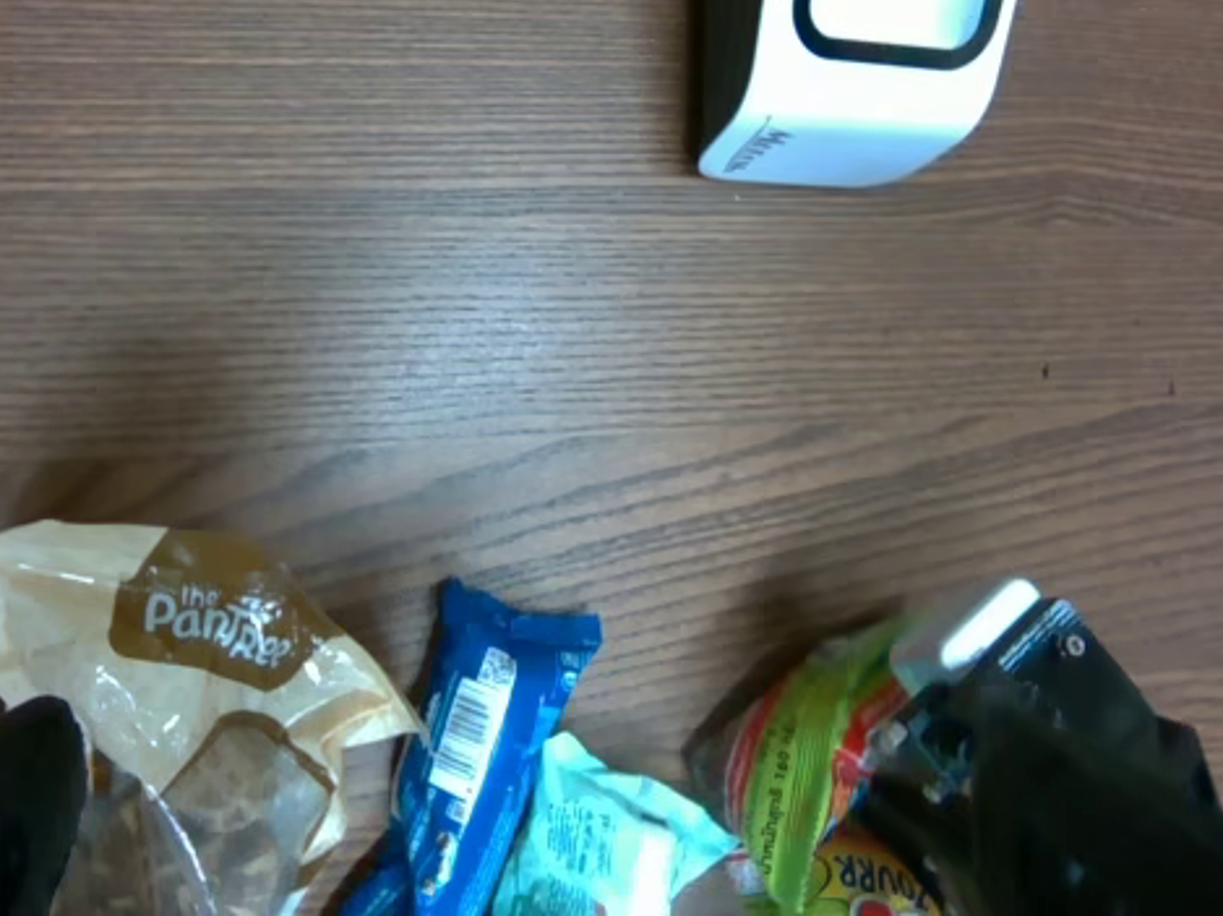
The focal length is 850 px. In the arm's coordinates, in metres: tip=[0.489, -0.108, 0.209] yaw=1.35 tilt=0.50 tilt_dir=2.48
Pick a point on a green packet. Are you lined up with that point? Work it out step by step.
Green packet: at (621, 841)
Going straight down, the gripper lands at: (379, 536)
Offset right in the picture ≈ 0.079 m
Offset up in the picture ≈ -0.100 m
Picture right, in the arm's axes = (cos(yaw), sin(yaw)) = (cos(1.35), sin(1.35)) = (0.219, 0.976)
Picture up, in the arm's axes = (-sin(yaw), cos(yaw)) = (-0.976, 0.219)
Move = offset right · picture right + offset up · picture up = 0.079 · (0.219, 0.976) + (-0.100) · (-0.976, 0.219) = (0.115, 0.055) m
New position = tip + move = (0.489, -0.108) + (0.115, 0.055) = (0.604, -0.053) m
Length of the move = √(0.115² + 0.055²) = 0.127 m
Lined up (within 0.02 m)? 0.127 ≥ 0.02, so no
